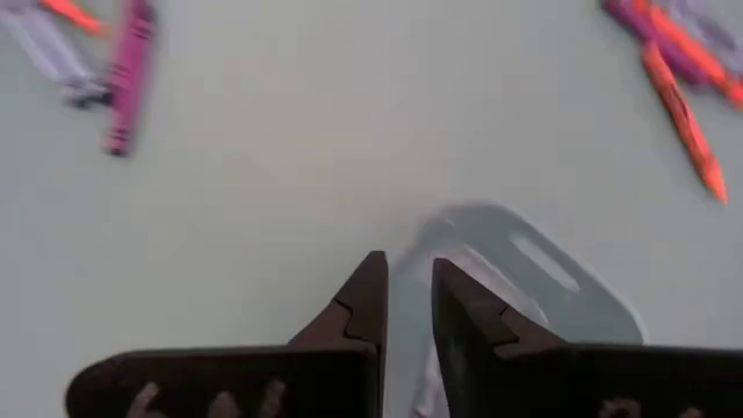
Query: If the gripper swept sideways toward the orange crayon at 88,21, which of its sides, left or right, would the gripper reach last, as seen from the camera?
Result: left
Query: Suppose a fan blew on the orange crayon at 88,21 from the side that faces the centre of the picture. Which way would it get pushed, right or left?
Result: left
